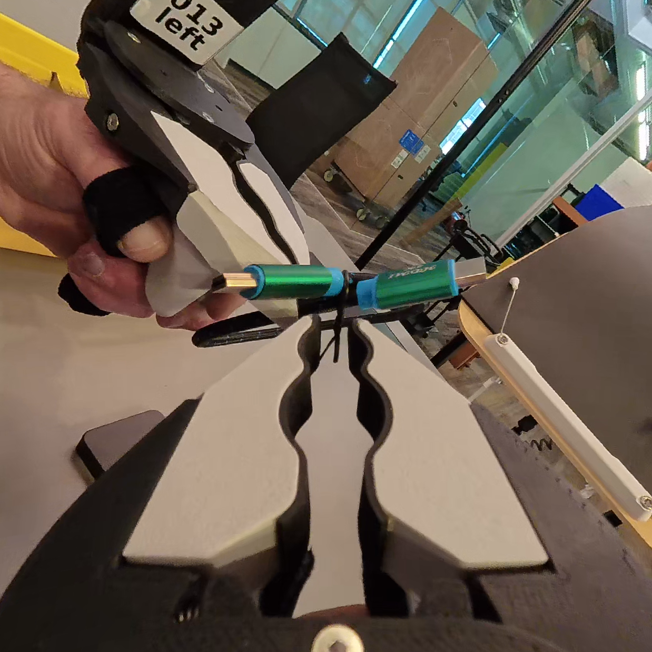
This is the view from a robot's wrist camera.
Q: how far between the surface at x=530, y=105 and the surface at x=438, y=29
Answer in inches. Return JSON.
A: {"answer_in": 73.2}
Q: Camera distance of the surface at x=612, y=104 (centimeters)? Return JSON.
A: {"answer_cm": 431.8}
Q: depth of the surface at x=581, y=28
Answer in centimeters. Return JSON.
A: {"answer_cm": 418.8}
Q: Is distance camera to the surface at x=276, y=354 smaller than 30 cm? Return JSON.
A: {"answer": true}
